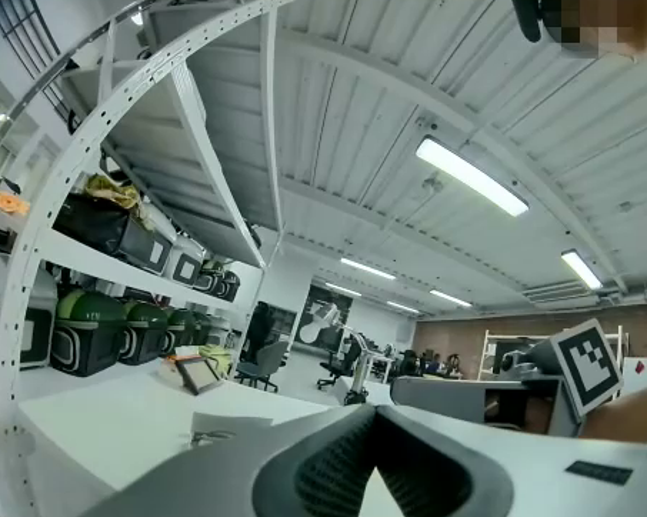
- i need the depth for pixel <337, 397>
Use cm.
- 154.8 centimetres
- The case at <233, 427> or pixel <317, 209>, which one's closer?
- the case at <233, 427>
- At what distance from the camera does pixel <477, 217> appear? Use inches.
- 92.0 inches
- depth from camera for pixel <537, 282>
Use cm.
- 281.5 centimetres
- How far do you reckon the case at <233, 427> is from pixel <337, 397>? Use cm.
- 148.3 centimetres
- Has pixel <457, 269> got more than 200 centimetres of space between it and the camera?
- yep
